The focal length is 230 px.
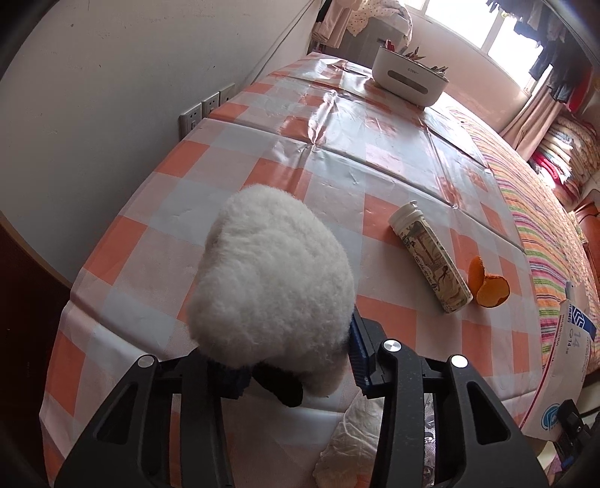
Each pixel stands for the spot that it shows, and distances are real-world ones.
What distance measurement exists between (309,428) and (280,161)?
0.23m

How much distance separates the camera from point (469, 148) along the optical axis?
0.44 m

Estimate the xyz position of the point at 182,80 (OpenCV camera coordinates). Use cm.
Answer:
(-25.7, -36.0, 35.4)

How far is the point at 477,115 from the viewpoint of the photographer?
67.39 inches

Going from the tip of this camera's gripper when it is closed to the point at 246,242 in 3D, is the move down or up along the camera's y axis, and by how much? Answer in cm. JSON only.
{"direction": "up", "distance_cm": 3.6}

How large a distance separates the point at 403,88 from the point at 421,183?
15.25 inches

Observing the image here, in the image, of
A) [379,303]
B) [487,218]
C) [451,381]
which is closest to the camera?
[451,381]

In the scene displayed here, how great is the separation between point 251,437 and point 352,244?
0.523 ft

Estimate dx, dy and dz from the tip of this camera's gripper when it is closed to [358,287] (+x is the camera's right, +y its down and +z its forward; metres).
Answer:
(0.043, -0.005, 0.037)

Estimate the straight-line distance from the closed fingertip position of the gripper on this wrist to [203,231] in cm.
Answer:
9.2

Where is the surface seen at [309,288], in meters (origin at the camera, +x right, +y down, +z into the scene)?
(0.003, 0.012, 0.069)

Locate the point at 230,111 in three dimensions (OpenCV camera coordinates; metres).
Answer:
(-0.094, -0.180, 0.259)

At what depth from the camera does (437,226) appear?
0.23m

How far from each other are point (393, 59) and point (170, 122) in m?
0.55

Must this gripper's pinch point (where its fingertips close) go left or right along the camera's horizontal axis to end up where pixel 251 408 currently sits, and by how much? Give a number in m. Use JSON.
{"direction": "left", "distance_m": 0.028}

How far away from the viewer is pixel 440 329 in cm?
16.2

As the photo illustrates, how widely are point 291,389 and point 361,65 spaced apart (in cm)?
204.5

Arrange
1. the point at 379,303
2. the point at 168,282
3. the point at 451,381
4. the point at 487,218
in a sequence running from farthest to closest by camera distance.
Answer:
the point at 487,218, the point at 379,303, the point at 168,282, the point at 451,381

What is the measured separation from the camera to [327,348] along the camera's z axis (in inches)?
3.10

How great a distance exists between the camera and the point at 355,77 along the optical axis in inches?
18.80

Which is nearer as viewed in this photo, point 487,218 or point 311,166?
point 311,166

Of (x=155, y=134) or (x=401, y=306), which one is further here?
(x=155, y=134)

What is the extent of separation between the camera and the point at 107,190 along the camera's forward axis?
301mm

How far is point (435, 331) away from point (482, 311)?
0.08 meters

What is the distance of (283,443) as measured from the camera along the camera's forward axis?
0.326ft

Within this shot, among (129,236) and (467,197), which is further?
(467,197)

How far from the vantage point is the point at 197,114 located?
470mm
